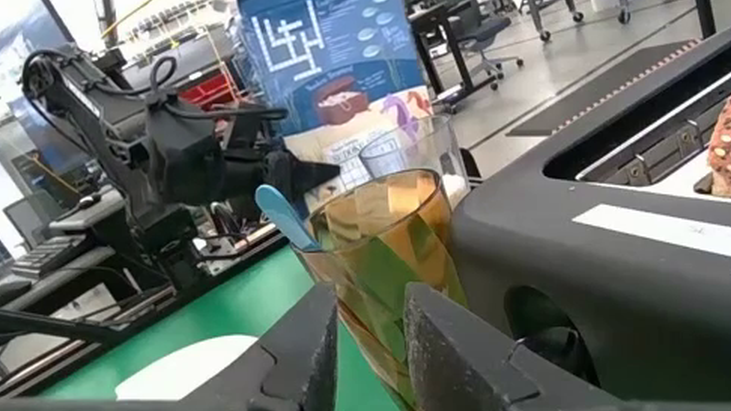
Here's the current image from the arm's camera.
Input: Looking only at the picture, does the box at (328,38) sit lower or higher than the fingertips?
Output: higher
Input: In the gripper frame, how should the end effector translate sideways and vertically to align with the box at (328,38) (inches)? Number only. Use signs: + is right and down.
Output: -0.1, -2.2
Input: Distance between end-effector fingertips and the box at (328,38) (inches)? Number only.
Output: 17.6
